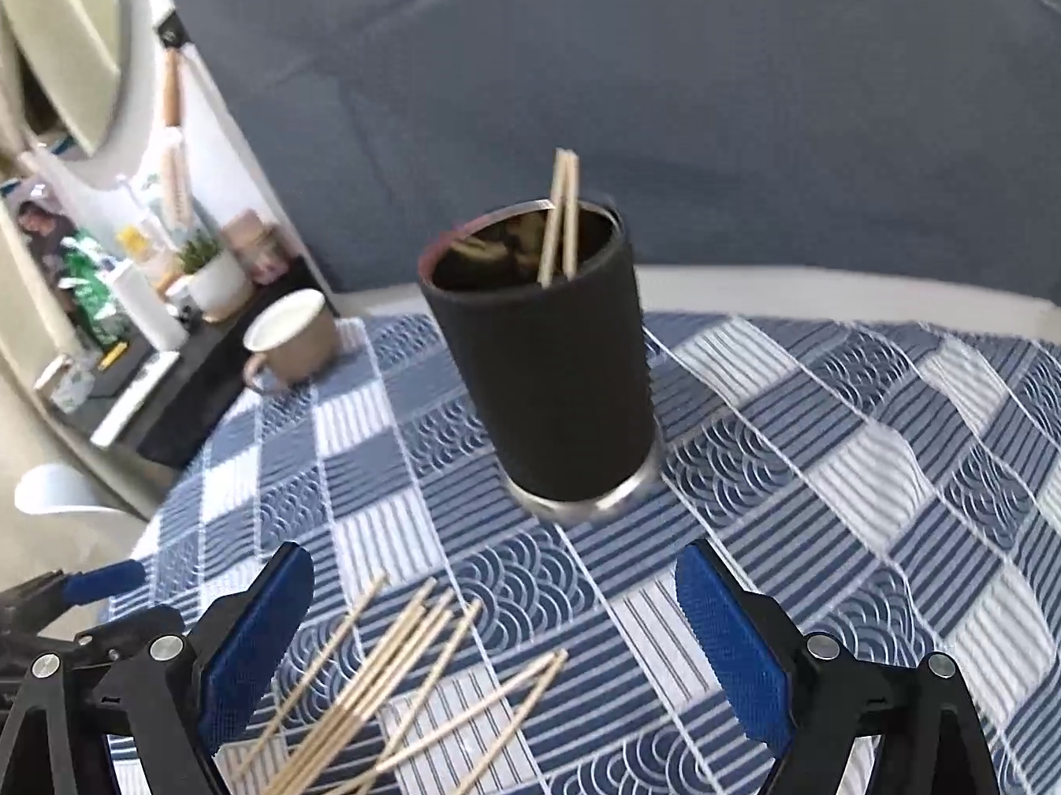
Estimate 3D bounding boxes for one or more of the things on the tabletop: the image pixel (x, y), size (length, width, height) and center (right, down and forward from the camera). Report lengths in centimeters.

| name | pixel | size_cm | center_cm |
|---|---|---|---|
| black tumbler cup | [556, 377] | [10.0, 9.2, 16.0] | [1.6, -1.2, 27.5] |

